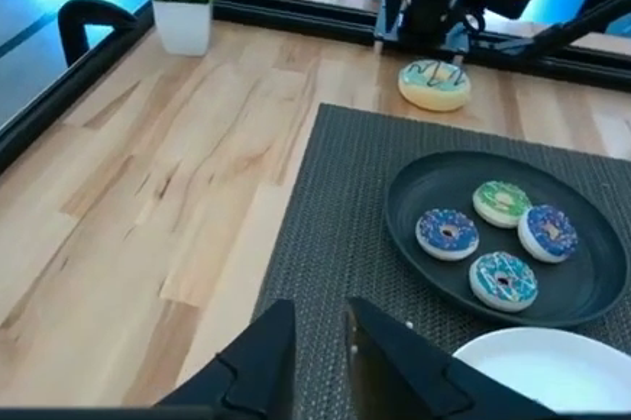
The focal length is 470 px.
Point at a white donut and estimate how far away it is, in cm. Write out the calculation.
Position in the image: (433, 83)
Endpoints: (398, 85), (469, 85)
Apparent size = 469 - 398 = 71 px
Real size: about 8.1 cm
Depth = focal length * real size / apparent size = 470 * 8.1 / 71 = 53.6 cm
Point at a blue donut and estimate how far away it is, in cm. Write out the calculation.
Position in the image: (446, 229)
Endpoints: (417, 230), (476, 230)
Apparent size = 476 - 417 = 59 px
Real size: about 5.0 cm
Depth = focal length * real size / apparent size = 470 * 5.0 / 59 = 39.8 cm
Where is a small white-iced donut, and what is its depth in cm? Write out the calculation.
Position in the image: (504, 286)
Endpoints: (479, 257), (528, 306)
Apparent size = sqrt((528 - 479)^2 + (306 - 257)^2) = 69 px
Real size: about 4.9 cm
Depth = focal length * real size / apparent size = 470 * 4.9 / 69 = 33.4 cm
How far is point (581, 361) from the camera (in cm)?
31.3
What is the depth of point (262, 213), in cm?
41.2
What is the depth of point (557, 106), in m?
0.577
